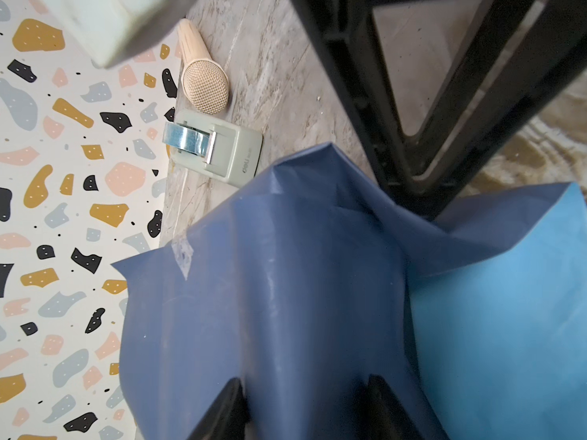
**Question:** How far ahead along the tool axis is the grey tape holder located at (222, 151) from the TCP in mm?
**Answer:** 180

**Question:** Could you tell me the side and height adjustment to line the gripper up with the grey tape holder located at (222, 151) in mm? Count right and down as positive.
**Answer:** (-73, -51)

